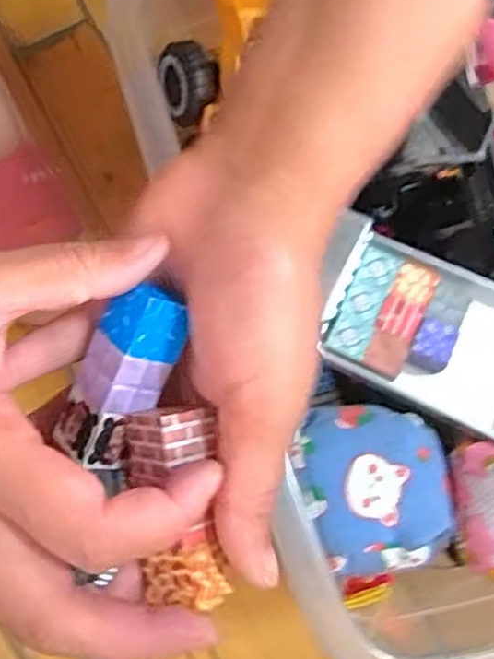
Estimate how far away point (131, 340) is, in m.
0.214
